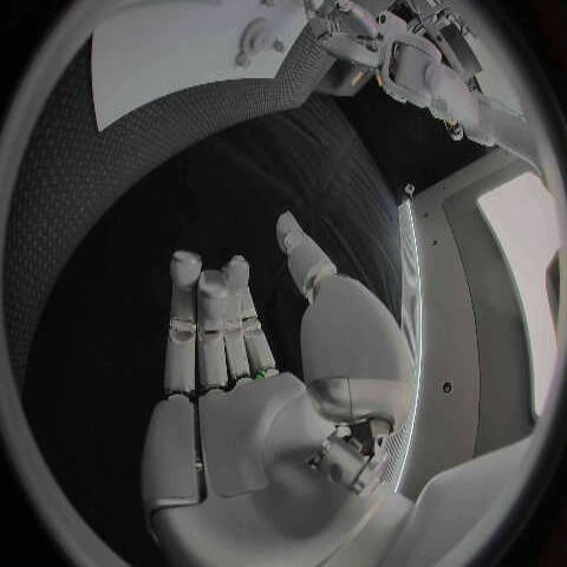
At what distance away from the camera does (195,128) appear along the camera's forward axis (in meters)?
0.232

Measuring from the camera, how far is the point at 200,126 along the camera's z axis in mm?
241

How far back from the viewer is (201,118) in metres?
0.225

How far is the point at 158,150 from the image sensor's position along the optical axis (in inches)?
7.49
